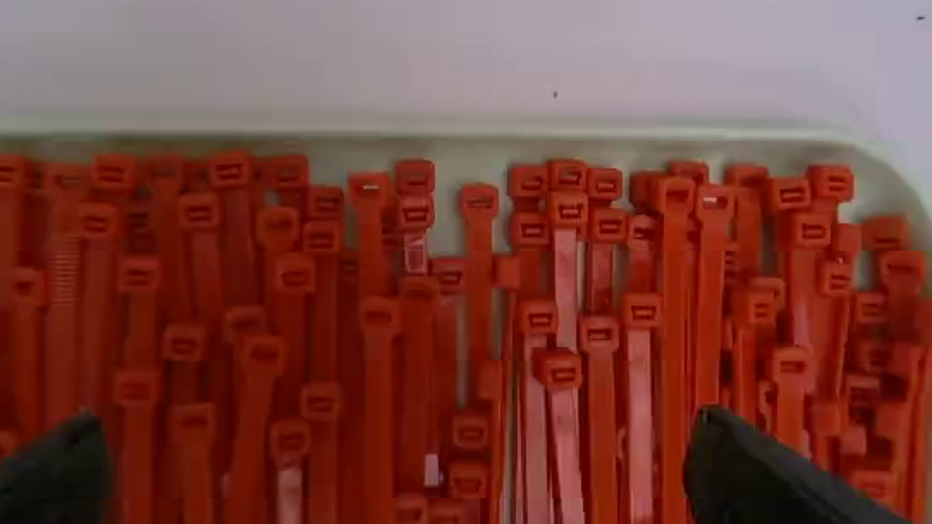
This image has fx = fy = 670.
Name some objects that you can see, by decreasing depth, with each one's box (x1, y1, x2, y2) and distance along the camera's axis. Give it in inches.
1. red cable tie: [724, 165, 769, 278]; 6.7 in
2. red cable tie: [585, 168, 626, 313]; 6.5 in
3. red cable tie: [459, 184, 499, 378]; 6.5 in
4. red cable tie: [260, 155, 310, 211]; 6.4 in
5. red cable tie: [395, 158, 435, 275]; 6.4 in
6. red cable tie: [693, 184, 736, 411]; 6.4 in
7. red cable tie: [397, 275, 440, 493]; 6.3 in
8. red cable tie: [347, 172, 390, 297]; 6.2 in
9. red cable tie: [210, 149, 261, 306]; 6.2 in
10. red cable tie: [43, 163, 91, 430]; 6.1 in
11. red cable tie: [12, 268, 46, 443]; 6.0 in
12. red cable tie: [77, 203, 122, 414]; 5.9 in

